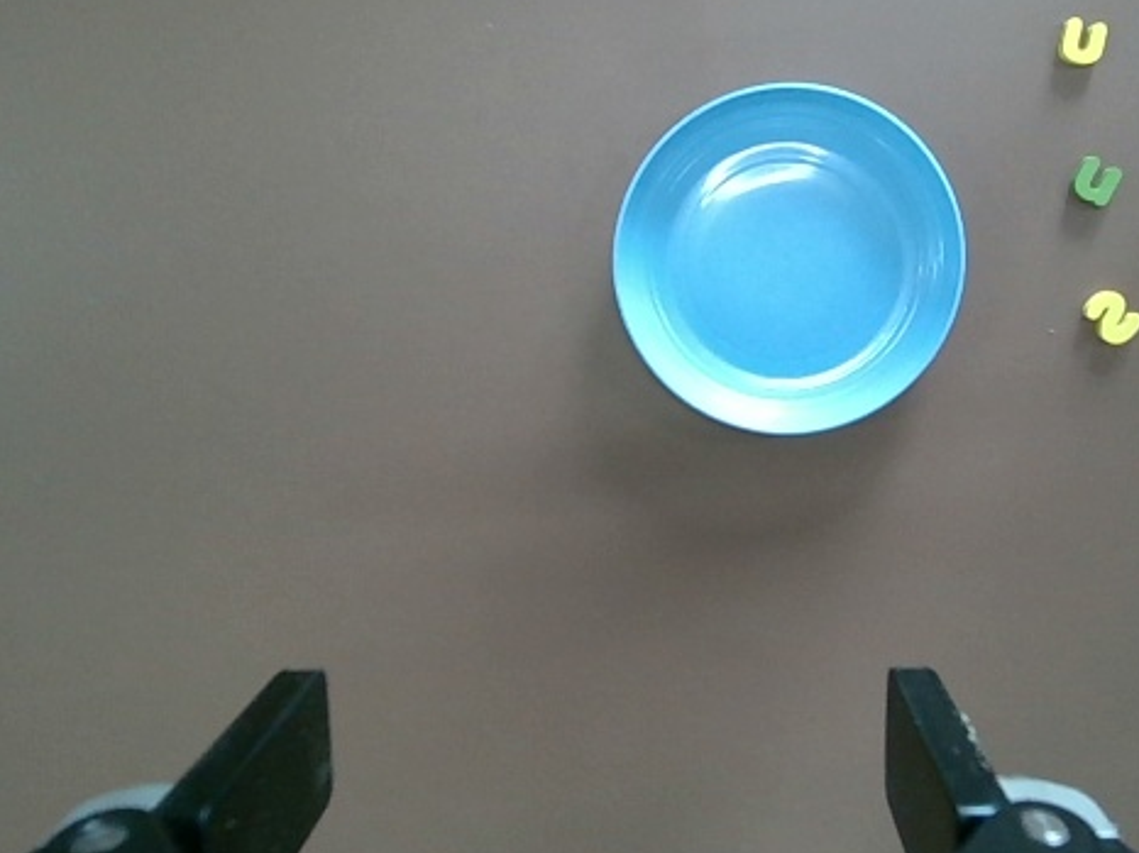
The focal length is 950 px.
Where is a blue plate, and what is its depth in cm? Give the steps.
Pixel: (790, 240)
Opposite edges: (614, 259), (964, 259)
Size in pixels = 964 - 614 = 350 px
Actual size ≈ 19.5 cm
Depth = focal length * actual size / size in pixels = 950 * 19.5 / 350 = 52.9 cm
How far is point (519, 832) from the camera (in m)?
0.597
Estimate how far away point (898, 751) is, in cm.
13.9
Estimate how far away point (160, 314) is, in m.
0.567
